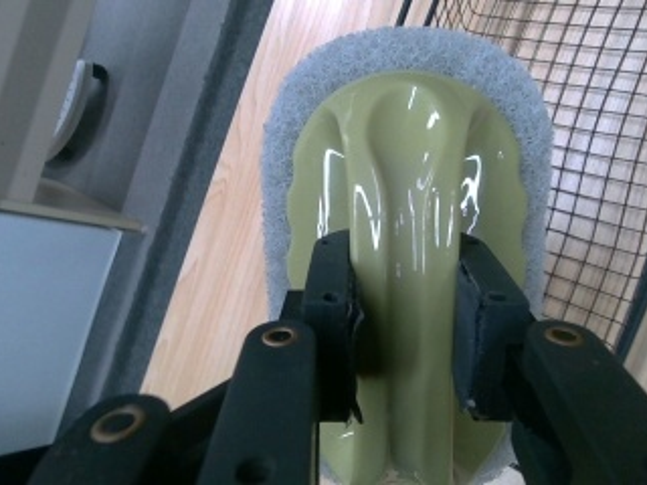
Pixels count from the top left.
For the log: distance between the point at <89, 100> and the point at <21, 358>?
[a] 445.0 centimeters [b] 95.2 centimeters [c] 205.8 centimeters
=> b
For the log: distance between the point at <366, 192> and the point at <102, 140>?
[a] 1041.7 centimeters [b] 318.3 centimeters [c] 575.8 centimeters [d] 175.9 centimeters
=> d
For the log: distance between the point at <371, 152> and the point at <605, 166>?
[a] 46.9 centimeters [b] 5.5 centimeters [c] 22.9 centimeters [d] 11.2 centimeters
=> c
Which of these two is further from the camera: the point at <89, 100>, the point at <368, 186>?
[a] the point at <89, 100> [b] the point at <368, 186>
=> a
